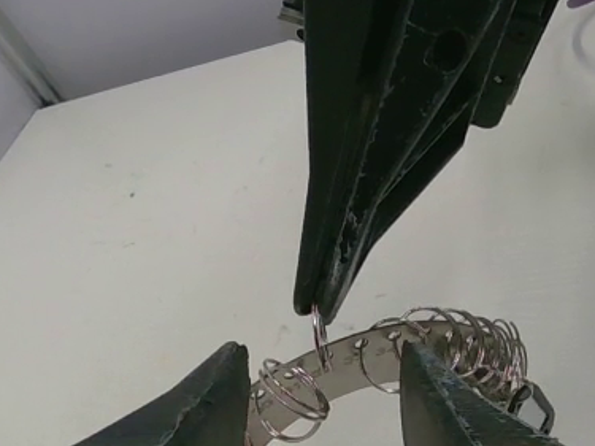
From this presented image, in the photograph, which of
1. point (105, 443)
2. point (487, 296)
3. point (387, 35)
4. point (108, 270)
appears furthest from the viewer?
point (108, 270)

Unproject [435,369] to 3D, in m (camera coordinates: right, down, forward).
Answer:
(0.028, 0.029, 0.121)

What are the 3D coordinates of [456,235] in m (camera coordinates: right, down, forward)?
(0.109, 0.009, 0.422)

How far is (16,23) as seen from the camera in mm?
863

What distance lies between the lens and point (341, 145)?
15.4 cm

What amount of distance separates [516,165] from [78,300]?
1.224 feet

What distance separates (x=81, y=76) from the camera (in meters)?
0.903

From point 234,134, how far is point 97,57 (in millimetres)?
348

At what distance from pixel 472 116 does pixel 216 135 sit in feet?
1.547

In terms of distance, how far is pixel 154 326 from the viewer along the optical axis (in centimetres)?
47.7

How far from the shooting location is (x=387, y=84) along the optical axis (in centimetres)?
14.6

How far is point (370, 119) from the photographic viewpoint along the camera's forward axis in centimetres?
15.1

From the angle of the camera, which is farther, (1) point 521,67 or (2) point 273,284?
(2) point 273,284

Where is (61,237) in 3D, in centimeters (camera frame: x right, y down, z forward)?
(-23.0, 1.5, 61.9)

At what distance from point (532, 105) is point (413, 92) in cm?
37.8

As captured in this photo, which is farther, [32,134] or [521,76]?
[32,134]

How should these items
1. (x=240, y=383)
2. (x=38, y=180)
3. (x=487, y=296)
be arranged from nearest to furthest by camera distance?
(x=240, y=383) → (x=487, y=296) → (x=38, y=180)

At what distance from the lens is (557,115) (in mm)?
467

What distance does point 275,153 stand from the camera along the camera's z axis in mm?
576

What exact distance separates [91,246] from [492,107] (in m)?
0.471

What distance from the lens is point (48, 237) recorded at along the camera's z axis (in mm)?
628

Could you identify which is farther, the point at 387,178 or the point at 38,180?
the point at 38,180

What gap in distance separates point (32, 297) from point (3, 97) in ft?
1.319
